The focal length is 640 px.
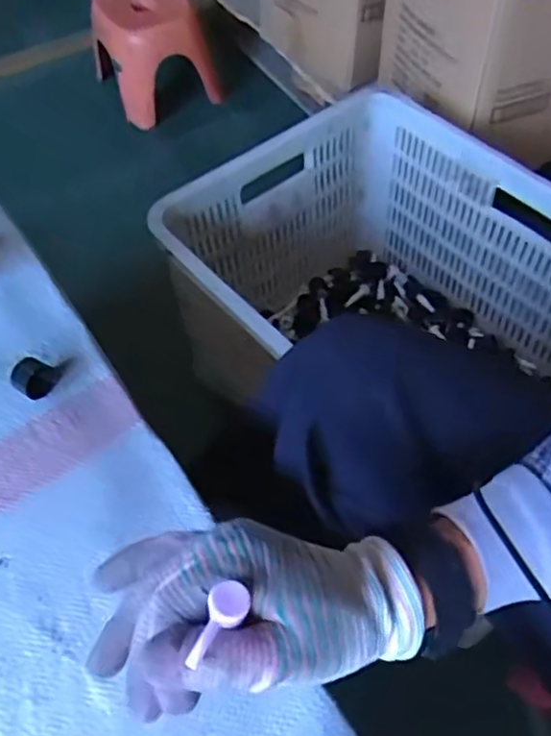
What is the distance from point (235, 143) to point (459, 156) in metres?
0.91

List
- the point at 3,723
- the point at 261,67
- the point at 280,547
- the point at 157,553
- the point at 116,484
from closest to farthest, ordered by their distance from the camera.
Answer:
the point at 280,547 → the point at 157,553 → the point at 3,723 → the point at 116,484 → the point at 261,67

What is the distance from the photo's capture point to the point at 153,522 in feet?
1.51

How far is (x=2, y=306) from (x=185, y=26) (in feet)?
4.03

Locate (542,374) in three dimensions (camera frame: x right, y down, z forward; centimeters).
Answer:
(41.0, 1.0, 99.2)

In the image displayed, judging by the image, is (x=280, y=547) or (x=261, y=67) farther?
(x=261, y=67)

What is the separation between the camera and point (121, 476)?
0.49m

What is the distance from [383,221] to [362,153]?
0.16 m

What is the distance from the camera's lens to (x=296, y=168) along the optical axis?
3.250 ft

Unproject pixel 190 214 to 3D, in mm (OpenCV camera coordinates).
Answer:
(-115, -207, 876)

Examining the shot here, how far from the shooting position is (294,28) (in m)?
1.44

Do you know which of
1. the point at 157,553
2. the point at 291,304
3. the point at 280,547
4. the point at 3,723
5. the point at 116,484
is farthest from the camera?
the point at 291,304

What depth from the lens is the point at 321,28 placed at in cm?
138.0

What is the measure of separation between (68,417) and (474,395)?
0.32 metres

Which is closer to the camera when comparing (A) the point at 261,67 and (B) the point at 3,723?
(B) the point at 3,723

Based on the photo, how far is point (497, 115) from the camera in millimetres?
1055

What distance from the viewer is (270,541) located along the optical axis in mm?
287

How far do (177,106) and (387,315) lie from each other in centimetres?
90.9

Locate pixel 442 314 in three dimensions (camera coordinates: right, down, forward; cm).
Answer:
(27.6, -8.8, 107.4)

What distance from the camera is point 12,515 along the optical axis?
469 mm

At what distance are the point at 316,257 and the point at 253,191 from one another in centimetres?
23.6

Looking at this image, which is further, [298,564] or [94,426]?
[94,426]

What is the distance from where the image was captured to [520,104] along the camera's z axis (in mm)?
1039
